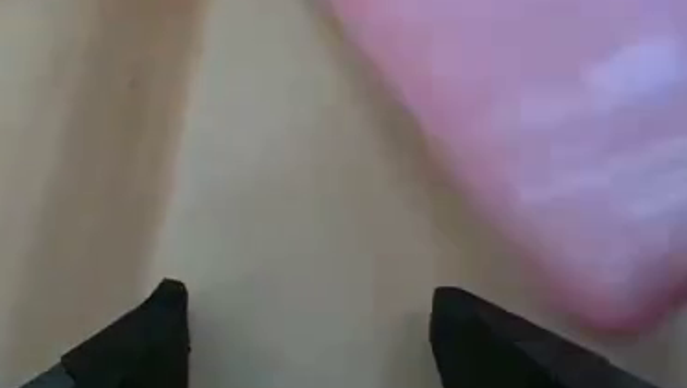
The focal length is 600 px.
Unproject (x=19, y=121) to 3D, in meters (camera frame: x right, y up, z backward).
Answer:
(-0.066, 0.015, -0.114)

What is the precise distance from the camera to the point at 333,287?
11.3 centimetres

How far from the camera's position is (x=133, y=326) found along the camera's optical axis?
0.267 ft

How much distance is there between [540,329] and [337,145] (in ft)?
0.186

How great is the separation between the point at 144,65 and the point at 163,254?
0.045 m

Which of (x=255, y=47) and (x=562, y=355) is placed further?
(x=255, y=47)

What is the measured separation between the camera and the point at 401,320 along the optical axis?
0.372 feet

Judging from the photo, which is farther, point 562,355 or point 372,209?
point 372,209

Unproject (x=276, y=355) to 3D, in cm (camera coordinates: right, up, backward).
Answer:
(-1.2, -2.9, -10.5)

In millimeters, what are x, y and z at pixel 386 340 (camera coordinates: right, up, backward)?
(7, -27, -111)

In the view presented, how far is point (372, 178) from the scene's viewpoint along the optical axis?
0.411ft

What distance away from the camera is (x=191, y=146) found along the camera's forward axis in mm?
120

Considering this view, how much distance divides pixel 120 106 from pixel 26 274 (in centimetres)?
4.0

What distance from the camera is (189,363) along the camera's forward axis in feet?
0.316

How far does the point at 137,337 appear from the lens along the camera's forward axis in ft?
0.255

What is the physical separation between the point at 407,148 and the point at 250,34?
4.5 cm

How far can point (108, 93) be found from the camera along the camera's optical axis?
0.122 metres

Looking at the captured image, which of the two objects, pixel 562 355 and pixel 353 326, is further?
pixel 353 326

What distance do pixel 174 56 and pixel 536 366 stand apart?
0.096m

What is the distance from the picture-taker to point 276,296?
0.110m

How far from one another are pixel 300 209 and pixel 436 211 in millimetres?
28
